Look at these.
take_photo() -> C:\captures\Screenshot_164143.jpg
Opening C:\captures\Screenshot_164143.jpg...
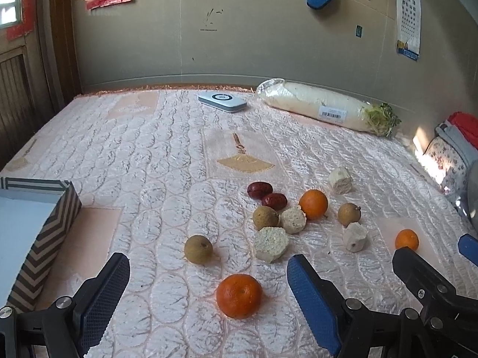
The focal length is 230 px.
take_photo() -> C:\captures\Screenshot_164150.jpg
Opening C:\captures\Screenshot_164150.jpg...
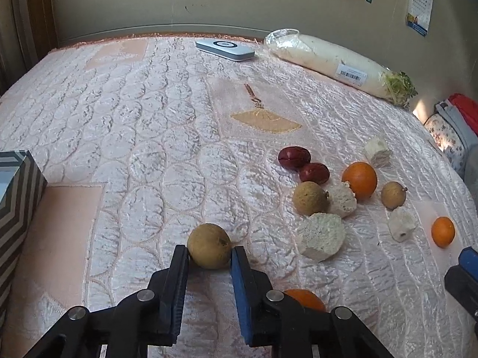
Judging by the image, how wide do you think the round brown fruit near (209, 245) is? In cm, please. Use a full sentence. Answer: The estimated width of the round brown fruit near (209, 245) is 2.4 cm.
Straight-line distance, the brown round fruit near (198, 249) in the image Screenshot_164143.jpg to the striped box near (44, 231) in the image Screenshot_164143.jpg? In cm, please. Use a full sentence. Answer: The straight-line distance between the brown round fruit near (198, 249) in the image Screenshot_164143.jpg and the striped box near (44, 231) in the image Screenshot_164143.jpg is 13.8 cm.
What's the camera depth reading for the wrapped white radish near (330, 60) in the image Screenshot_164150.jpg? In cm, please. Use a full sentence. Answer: The wrapped white radish near (330, 60) in the image Screenshot_164150.jpg is at a depth of 30.0 cm.
